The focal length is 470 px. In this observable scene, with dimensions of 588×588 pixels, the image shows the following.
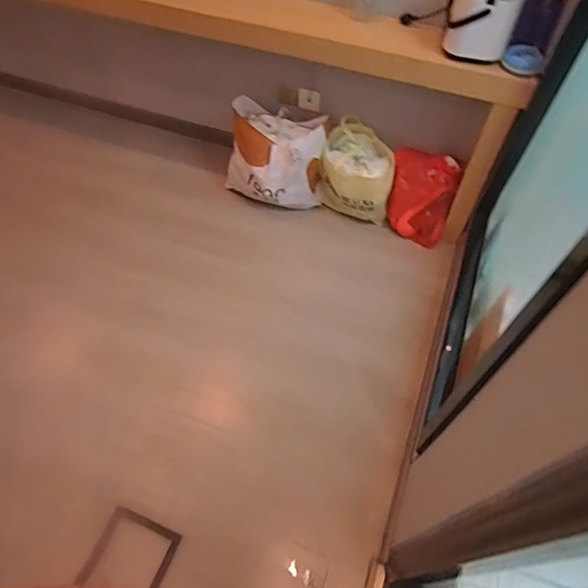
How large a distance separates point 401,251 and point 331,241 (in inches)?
11.77

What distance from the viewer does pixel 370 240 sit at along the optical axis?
6.391 feet

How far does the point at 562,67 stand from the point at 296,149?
0.855 meters

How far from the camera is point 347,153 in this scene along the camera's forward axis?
68.41 inches

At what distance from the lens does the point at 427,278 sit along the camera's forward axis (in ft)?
6.027

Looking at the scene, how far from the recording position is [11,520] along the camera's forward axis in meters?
1.668

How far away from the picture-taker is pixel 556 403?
3.315 feet

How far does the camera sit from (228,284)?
217.9cm

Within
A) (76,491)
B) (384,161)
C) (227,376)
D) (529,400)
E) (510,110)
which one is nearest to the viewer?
(529,400)

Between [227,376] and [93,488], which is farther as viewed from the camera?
[227,376]

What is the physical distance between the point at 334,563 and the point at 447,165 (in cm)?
134.3

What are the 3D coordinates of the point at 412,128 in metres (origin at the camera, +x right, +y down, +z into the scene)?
(0.460, -0.639, 1.799)

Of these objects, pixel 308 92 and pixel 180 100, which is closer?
pixel 308 92

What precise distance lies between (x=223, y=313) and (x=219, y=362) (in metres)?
0.226

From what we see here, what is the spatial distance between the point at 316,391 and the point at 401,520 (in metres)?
0.861

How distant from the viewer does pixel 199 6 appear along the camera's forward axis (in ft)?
5.095

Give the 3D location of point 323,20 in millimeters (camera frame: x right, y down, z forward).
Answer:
(96, -884, 1500)

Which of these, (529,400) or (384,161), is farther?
(384,161)

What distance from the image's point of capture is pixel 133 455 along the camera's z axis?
6.598ft

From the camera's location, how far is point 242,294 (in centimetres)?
218.0

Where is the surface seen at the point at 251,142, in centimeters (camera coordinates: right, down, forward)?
(-15.5, -55.9, 172.7)

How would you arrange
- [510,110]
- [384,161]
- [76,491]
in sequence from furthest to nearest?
[76,491]
[384,161]
[510,110]

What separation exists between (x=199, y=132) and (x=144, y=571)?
1.618 meters
